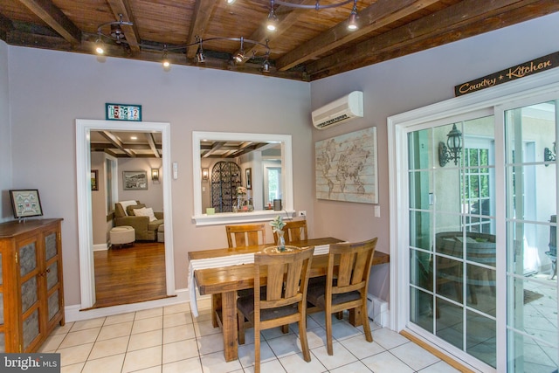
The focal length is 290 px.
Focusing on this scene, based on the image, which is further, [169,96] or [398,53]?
[169,96]

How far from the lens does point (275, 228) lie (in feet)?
8.99

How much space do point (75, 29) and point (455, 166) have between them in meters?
3.73

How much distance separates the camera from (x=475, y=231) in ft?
7.14

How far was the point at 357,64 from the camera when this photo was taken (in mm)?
3113

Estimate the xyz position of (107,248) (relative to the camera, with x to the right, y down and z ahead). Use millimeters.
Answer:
(-3761, 1359, 6258)

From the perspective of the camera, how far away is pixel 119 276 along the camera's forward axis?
14.3ft

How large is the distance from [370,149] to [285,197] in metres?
1.48

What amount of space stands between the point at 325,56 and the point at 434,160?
6.13ft

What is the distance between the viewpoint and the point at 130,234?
6441 millimetres

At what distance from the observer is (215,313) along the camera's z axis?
2.86 metres

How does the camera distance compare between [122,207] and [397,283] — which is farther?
[122,207]

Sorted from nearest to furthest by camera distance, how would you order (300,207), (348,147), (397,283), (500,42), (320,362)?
1. (500,42)
2. (320,362)
3. (397,283)
4. (348,147)
5. (300,207)

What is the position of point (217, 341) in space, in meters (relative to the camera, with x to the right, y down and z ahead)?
(-0.56, 1.43, 2.62)

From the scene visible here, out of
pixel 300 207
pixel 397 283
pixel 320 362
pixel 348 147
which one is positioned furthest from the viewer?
pixel 300 207

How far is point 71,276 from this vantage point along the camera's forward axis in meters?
3.07

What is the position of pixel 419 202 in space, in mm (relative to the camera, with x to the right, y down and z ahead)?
(1290, 145, 2627)

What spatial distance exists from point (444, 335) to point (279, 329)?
1.45 meters

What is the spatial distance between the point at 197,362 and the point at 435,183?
8.18ft

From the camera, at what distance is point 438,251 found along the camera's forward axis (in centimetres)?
245

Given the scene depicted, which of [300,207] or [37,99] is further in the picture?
[300,207]

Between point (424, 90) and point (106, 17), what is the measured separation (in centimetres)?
296

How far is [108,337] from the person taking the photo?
271cm
